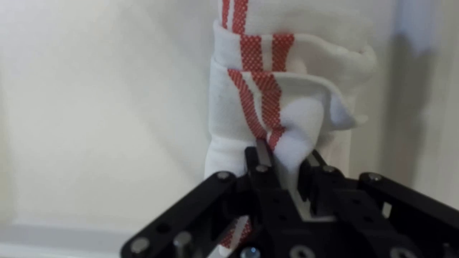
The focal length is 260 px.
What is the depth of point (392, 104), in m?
0.171
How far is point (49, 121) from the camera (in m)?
0.210
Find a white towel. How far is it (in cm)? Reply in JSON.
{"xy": [294, 59], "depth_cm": 14.2}
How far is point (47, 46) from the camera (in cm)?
19.7
